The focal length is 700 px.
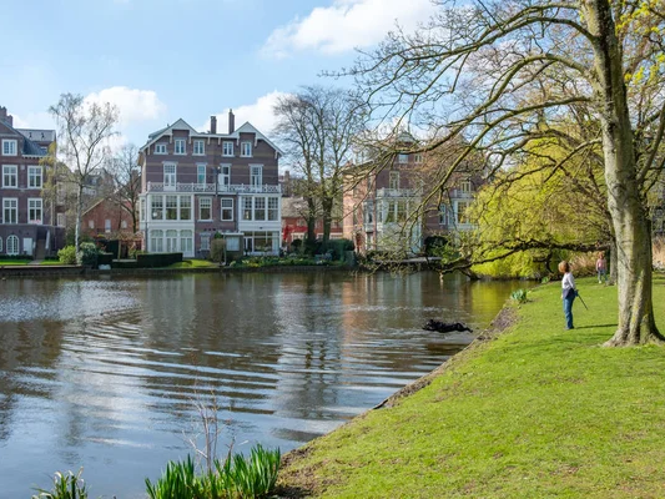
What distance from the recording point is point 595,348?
11.2 m

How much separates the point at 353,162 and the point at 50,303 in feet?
65.7

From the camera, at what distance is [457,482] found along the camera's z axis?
5.72 m

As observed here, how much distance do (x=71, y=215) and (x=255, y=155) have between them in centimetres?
2355

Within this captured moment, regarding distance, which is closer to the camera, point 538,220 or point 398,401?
point 398,401

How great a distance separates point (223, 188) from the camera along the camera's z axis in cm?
6383

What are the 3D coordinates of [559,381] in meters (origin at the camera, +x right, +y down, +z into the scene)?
(3.05, 1.77, 9.27)

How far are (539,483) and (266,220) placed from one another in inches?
2374

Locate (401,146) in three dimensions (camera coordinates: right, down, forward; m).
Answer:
(1.22, -1.83, 12.37)

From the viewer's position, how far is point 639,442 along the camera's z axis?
246 inches

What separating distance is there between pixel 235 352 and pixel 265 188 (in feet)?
159

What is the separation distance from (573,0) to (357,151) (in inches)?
181

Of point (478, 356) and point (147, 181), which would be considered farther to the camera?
point (147, 181)

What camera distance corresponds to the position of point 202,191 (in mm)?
63500

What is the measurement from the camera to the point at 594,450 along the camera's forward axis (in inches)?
241

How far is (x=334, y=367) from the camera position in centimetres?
1485

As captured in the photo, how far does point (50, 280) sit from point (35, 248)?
2342cm

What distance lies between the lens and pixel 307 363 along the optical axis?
1549cm

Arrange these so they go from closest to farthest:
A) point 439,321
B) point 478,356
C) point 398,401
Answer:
1. point 398,401
2. point 478,356
3. point 439,321

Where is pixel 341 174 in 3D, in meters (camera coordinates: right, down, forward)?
(0.17, -1.45, 13.33)

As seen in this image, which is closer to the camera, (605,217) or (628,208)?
(628,208)

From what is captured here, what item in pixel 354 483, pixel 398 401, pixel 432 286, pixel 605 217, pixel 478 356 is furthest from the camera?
pixel 432 286

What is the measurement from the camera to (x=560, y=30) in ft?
49.5
